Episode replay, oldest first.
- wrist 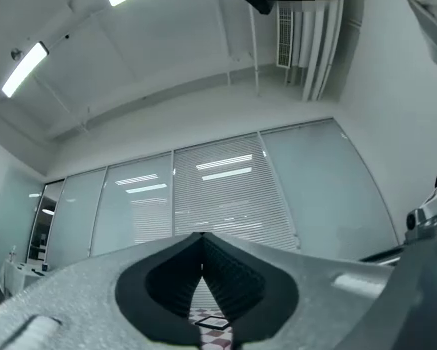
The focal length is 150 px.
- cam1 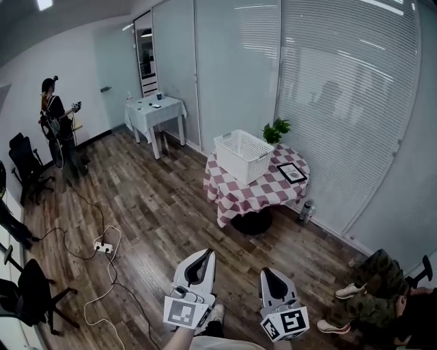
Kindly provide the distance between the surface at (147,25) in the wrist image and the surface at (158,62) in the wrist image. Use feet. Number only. 1.9
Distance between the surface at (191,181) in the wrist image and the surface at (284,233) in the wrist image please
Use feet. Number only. 3.6
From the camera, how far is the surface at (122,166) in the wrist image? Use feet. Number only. 6.5
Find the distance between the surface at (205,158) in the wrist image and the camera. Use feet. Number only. 6.0
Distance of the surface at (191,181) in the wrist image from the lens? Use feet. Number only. 5.6
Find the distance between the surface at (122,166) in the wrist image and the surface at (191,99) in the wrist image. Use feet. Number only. 5.3
